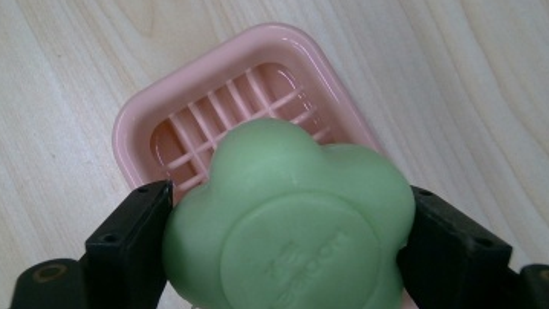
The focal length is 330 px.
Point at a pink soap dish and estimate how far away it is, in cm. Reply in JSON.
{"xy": [265, 75], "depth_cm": 13.5}
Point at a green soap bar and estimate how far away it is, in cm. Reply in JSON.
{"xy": [288, 231], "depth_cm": 6.8}
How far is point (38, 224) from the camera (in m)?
0.154
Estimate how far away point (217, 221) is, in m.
0.070
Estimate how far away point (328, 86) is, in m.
0.119
